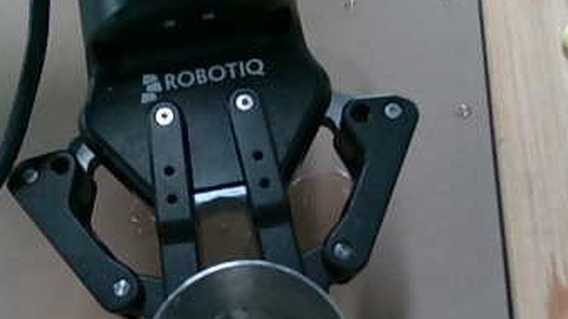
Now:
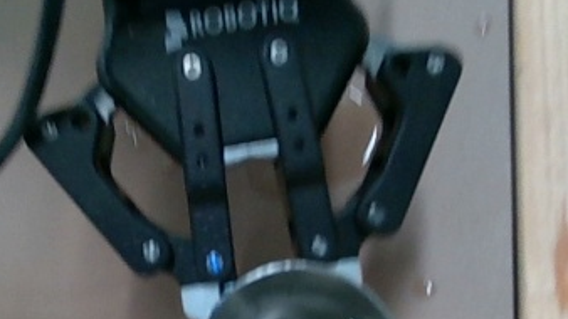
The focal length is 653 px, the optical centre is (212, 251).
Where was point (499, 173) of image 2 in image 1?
[490, 240]
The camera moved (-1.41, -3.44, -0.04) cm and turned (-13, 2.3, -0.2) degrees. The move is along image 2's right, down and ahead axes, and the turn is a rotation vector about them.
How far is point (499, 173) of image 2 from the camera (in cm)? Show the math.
Same point in image 1: (490, 240)
Lens distortion: small
Corrected for the turn = (490, 240) rotated by (13, -2.3, 0.2) degrees = (467, 91)
Shift in y = 91 - 173 = -82 px
Pixels from centre = 91 - 251 = -160 px
Depth = (focal length * move down - pixels from centre * move ahead) / shift = (653 * (-3.44) - (-160) * (-0.04)) / (-82) = (-2246.32 - 6.4) / (-82) = -2252.72 / (-82) = 27.5 cm
